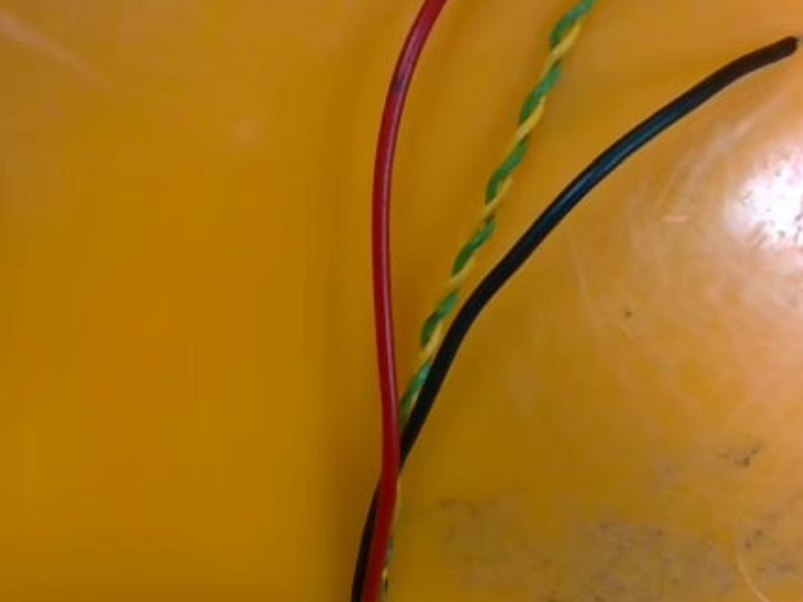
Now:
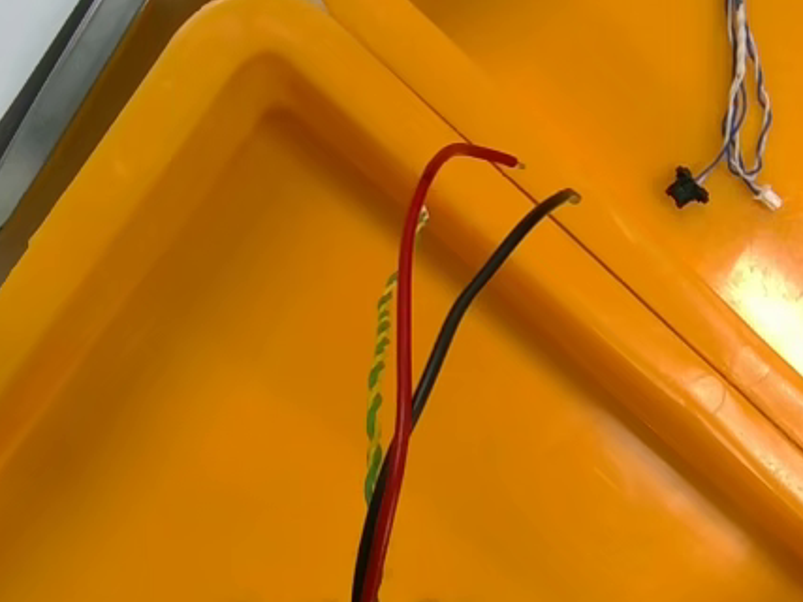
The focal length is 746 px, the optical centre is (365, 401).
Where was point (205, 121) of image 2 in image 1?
out of view
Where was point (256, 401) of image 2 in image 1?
out of view
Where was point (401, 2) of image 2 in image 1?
out of view
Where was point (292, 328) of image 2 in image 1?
out of view
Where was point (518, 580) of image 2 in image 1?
out of view
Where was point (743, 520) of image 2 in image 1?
out of view
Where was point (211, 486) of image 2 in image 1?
[322, 85]
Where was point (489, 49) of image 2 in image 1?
out of view
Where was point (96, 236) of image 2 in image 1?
out of view
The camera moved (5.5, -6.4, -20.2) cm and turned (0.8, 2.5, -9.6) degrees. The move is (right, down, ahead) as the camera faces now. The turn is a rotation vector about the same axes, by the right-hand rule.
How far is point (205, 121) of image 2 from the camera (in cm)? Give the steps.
Match in image 1: out of view, so can't triangulate
Depth ≈ 18.9 cm
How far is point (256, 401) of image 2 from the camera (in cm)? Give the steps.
Match in image 1: out of view, so can't triangulate
Depth ≈ 27.1 cm
